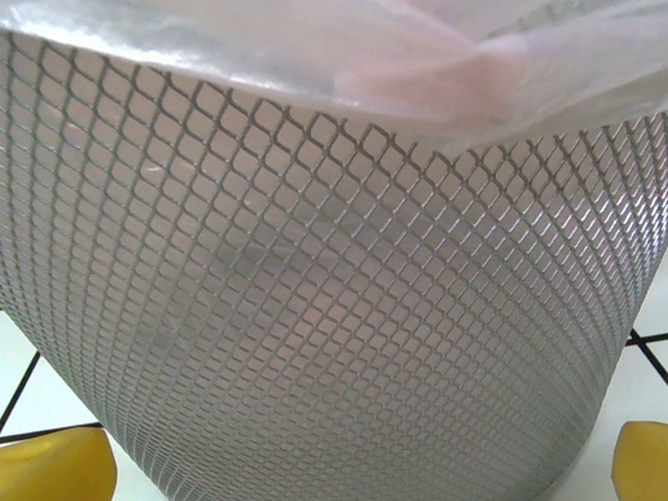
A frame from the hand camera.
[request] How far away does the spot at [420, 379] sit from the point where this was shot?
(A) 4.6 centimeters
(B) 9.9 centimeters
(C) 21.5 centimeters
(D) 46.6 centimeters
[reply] (B) 9.9 centimeters
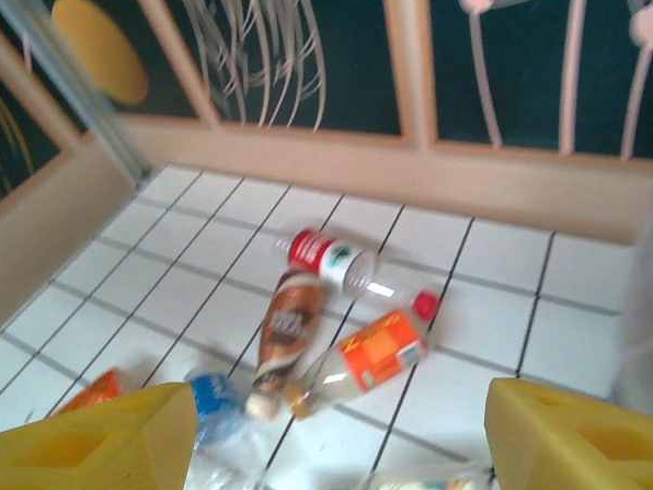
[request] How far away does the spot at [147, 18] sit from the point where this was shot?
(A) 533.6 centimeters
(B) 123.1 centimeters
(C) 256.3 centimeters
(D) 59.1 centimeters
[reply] (D) 59.1 centimeters
